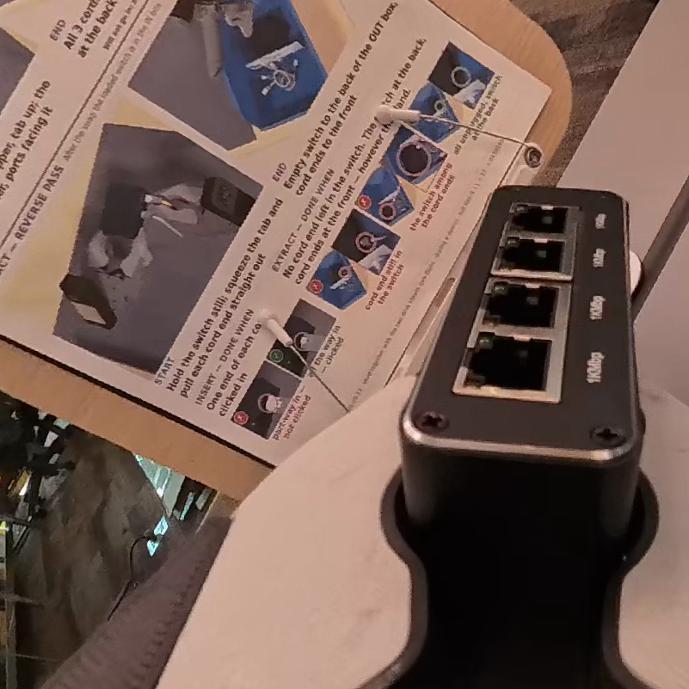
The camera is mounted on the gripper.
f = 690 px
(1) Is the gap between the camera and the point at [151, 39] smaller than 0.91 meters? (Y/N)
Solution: Y.
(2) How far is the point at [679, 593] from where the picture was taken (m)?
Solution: 0.070 meters.
